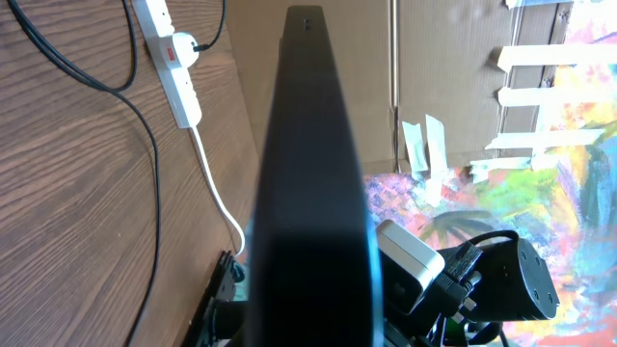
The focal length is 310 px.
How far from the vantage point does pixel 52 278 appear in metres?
0.30

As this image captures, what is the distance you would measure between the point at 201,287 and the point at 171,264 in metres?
0.11

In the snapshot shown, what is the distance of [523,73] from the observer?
2.696ft

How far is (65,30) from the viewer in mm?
335

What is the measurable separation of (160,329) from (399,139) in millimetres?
761

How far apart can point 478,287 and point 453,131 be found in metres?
0.77

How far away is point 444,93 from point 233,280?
0.72 m

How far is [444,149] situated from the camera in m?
0.94

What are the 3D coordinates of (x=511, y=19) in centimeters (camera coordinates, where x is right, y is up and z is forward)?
(50.0, 38.2, 76.7)

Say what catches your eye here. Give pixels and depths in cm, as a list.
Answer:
- colourful sheet [551, 198]: 99.4 cm

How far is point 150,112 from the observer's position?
0.47 meters

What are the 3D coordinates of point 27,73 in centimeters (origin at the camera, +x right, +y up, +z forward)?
(-26.4, 9.4, 29.1)

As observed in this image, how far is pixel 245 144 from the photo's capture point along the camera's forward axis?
0.90 meters

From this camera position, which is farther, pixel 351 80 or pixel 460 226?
pixel 460 226

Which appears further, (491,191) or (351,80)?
(491,191)

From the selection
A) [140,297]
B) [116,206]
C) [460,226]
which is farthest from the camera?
[460,226]

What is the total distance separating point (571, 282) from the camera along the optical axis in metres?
1.13

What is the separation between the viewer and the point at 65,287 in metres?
0.31
